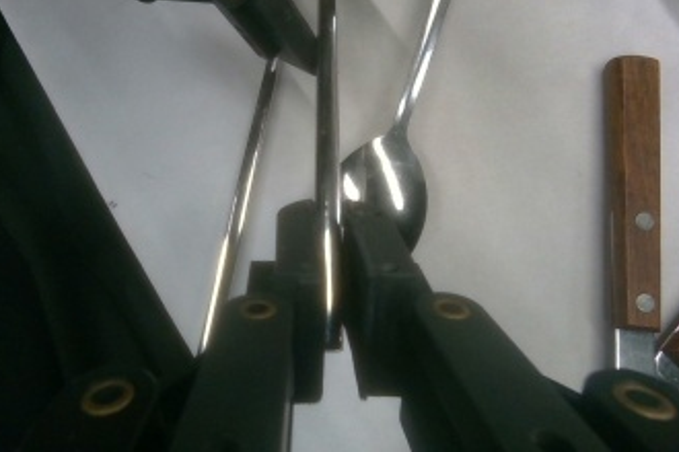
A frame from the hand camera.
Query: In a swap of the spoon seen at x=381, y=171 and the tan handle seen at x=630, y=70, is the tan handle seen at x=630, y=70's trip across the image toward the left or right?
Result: left
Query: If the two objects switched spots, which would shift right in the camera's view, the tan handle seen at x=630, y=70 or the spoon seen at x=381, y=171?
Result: the spoon
